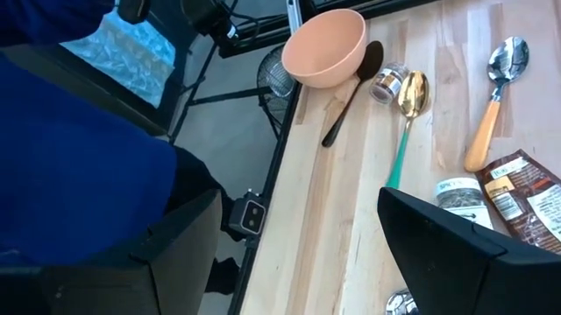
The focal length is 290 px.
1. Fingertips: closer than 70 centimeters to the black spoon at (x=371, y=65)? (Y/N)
Y.
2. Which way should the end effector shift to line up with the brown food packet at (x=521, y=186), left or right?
Right.
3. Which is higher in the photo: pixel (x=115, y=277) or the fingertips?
The fingertips.
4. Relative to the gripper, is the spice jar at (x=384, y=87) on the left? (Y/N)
N.
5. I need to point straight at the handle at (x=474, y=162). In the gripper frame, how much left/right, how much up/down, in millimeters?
220 millimeters to the right, 69 millimeters down.
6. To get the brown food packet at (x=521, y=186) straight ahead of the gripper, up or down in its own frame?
Down.
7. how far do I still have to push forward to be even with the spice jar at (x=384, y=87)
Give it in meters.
0.328 meters.
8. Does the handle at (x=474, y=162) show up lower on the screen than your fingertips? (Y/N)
N.
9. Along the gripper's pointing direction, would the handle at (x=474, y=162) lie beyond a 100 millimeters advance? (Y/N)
Y.
